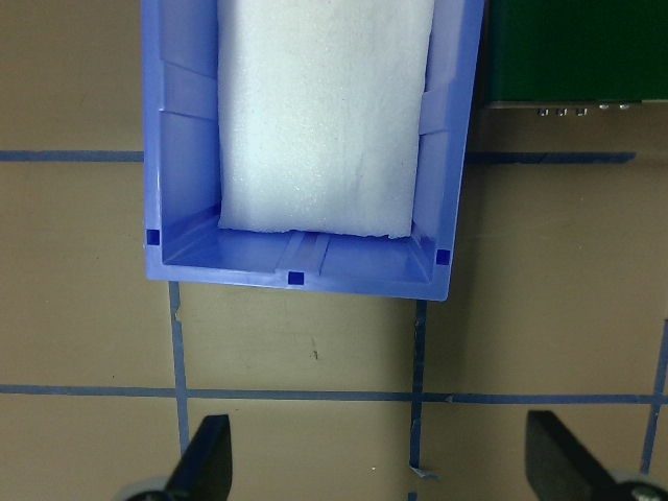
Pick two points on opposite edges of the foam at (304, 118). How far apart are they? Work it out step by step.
Physical span ≈ 15.9 cm
Endpoints: (219, 118), (418, 118)
Span in pixels = 418 - 219 = 199 px
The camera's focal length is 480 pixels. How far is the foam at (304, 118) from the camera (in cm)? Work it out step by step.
Depth = focal length * physical span / span in pixels = 480 * 15.9 / 199 = 38.4 cm
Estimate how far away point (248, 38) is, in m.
0.376
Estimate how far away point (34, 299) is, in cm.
47.1
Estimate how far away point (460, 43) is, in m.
0.290
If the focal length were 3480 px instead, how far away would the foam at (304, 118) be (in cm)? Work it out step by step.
Depth = focal length * physical span / span in pixels = 3480 * 15.9 / 199 = 278.1 cm
